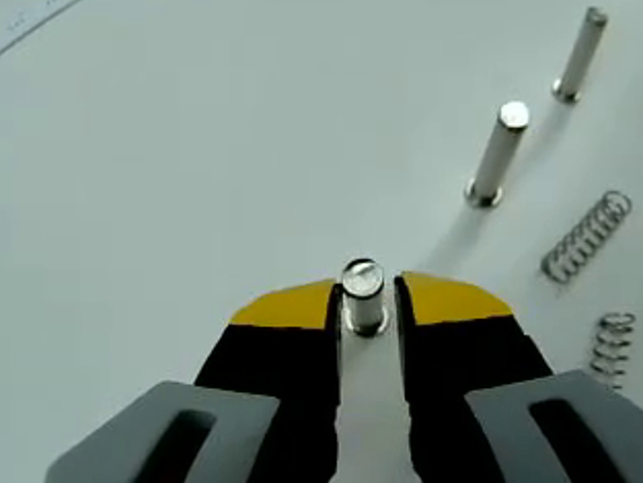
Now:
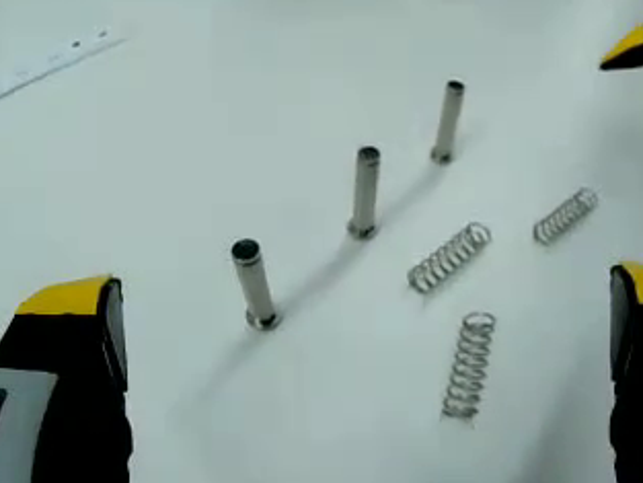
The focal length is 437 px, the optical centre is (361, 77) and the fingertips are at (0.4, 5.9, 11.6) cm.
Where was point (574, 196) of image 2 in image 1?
out of view
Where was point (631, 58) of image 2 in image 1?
out of view
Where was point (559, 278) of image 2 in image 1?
out of view
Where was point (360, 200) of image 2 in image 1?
[490, 165]
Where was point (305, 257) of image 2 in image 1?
[422, 233]
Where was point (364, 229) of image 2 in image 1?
[487, 196]
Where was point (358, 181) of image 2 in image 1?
[492, 145]
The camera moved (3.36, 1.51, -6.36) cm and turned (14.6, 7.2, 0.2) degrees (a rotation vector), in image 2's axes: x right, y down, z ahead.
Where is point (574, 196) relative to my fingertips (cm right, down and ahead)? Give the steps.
In image 1: out of view, so can't triangulate
Estimated depth ≈ 25.4 cm
Right of the camera ≈ 13.9 cm
Down from the camera ≈ 7.8 cm
Offset = (right, down, depth) - fingertips = (13.9, 7.8, 25.4) - (0.4, 5.9, 11.6) = (13.5, 1.9, 13.8) cm
Between the fingers? no
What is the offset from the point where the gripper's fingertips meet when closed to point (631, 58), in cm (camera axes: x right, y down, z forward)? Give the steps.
In image 1: out of view, so can't triangulate
Estimated depth ≈ 26.5 cm
Right of the camera ≈ 19.0 cm
Down from the camera ≈ -1.4 cm
Offset = (right, down, depth) - fingertips = (19.0, -1.4, 26.5) - (0.4, 5.9, 11.6) = (18.6, -7.3, 14.9) cm
Between the fingers? no
